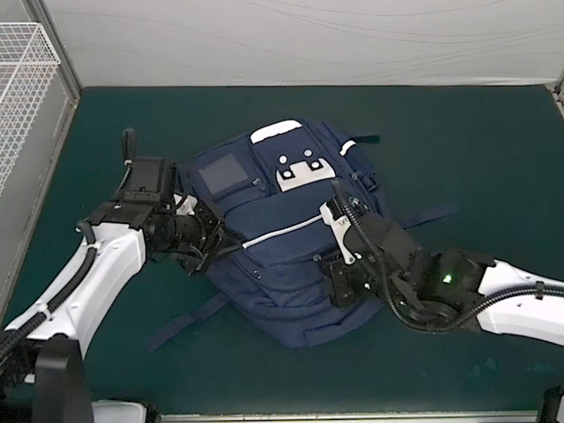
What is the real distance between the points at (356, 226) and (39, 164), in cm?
87.4
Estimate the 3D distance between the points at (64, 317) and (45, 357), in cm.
4.6
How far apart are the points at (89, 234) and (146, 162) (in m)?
0.157
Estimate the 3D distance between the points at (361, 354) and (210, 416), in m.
0.256
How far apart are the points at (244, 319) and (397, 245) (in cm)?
36.7
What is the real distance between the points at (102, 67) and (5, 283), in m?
0.513
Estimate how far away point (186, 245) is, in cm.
73.0
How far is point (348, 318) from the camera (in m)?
0.835
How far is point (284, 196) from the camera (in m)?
0.940
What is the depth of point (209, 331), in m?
0.872
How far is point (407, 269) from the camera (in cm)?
59.1
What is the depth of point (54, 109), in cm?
123.3
